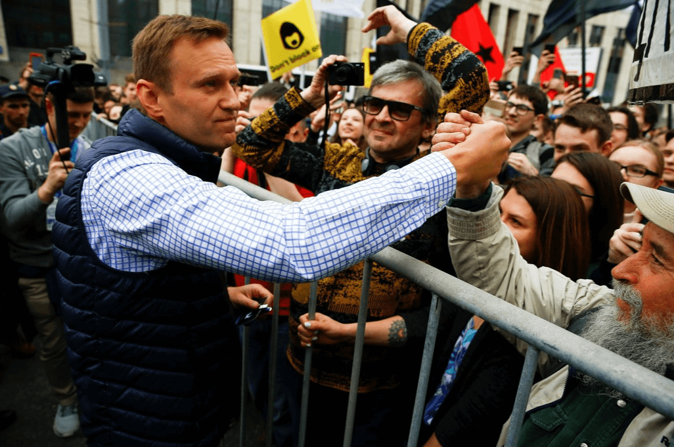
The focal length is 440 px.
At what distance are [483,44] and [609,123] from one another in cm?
260

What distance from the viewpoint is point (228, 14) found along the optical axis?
20.6 metres

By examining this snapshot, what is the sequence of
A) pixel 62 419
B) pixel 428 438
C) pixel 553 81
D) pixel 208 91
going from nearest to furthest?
pixel 208 91, pixel 428 438, pixel 62 419, pixel 553 81

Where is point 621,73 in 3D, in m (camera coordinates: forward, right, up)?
(32.78, 20.99, 11.11)

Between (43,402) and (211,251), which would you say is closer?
(211,251)

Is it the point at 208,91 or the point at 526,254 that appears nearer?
the point at 208,91

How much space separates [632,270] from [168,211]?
125 cm

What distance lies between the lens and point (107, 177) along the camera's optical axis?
3.64ft

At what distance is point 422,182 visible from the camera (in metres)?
1.03

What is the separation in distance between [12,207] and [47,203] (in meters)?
0.29

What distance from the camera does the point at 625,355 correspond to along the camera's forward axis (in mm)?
1211

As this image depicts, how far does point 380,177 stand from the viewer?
1061 mm

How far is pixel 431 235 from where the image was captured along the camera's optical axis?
1835mm

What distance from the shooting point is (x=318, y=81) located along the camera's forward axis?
6.92 feet

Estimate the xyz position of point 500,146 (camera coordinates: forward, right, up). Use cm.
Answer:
(116, 43, 20)

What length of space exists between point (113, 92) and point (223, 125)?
493 inches

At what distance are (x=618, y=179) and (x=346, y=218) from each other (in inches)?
79.6

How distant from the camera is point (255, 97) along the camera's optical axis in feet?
11.7

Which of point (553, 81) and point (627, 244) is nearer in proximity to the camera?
point (627, 244)

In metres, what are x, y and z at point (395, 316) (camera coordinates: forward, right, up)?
(1.87, 0.25, -0.39)

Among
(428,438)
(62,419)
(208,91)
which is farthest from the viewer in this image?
(62,419)

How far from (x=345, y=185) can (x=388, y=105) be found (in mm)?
413

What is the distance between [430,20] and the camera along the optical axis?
446 centimetres
